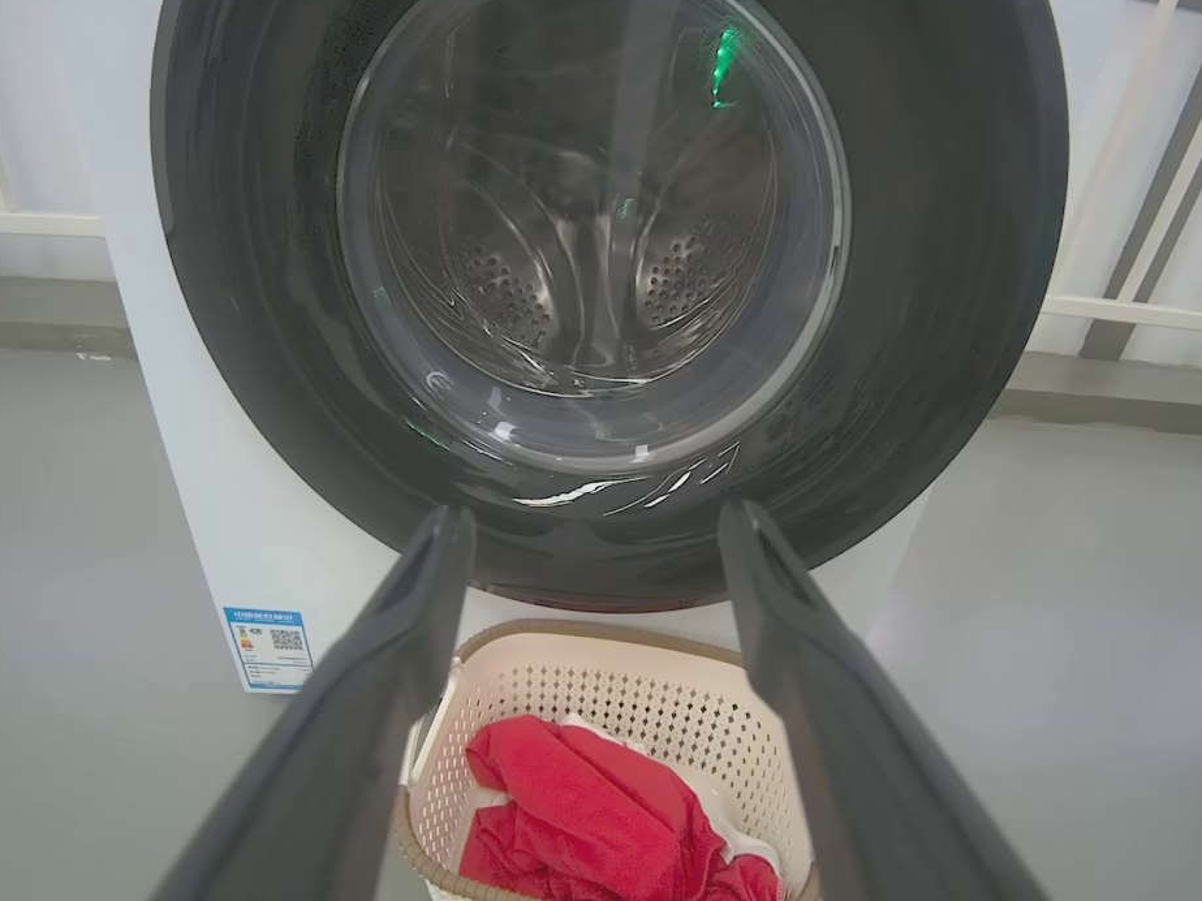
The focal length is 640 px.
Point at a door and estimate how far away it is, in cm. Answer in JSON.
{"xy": [933, 291], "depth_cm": 36.4}
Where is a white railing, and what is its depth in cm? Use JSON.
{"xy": [1194, 315], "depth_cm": 138.8}
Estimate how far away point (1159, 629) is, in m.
0.794
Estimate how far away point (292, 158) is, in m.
0.353
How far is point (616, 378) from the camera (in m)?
0.479
